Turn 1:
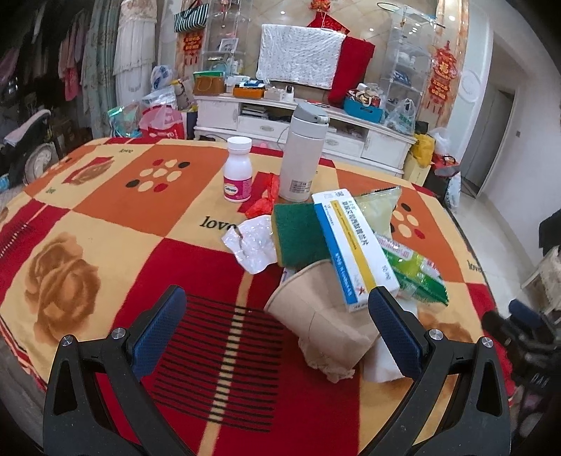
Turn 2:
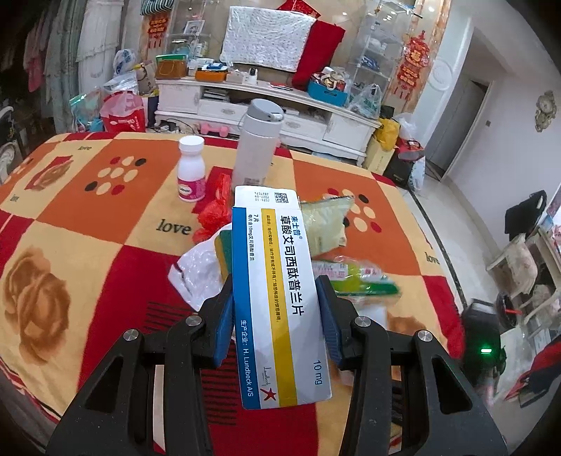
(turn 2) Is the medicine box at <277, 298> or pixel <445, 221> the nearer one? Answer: The medicine box at <277, 298>
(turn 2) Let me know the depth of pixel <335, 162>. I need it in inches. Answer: 23.4 inches
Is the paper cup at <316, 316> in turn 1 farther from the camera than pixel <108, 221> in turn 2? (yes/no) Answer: No
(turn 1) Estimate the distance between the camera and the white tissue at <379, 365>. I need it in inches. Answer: 6.1 inches
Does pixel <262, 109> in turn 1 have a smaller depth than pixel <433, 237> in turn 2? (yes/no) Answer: No
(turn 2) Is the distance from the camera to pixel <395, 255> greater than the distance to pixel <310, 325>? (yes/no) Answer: Yes
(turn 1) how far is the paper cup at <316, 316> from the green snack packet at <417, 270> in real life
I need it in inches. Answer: 4.2 inches
